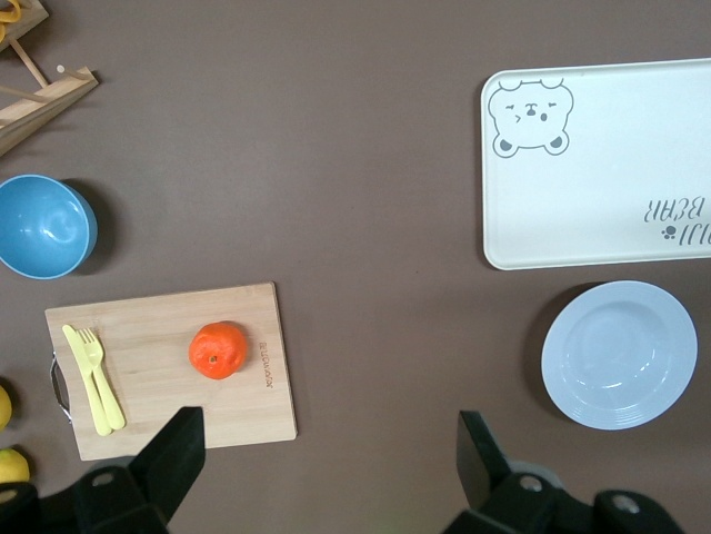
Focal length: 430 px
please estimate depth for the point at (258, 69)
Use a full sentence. Relative to the camera, the point at (258, 69) sits at a depth of 570 mm.
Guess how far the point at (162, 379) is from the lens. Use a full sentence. The z-distance from the camera to the point at (162, 379) is 626 mm.
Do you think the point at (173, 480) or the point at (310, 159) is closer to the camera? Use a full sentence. The point at (173, 480) and the point at (310, 159) differ in depth, and the closer of them is the point at (173, 480).
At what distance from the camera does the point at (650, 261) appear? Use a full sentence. The range from the camera to the point at (650, 261) is 615 mm.
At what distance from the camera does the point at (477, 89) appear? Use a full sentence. By my estimate, the point at (477, 89) is 576 mm from the camera.
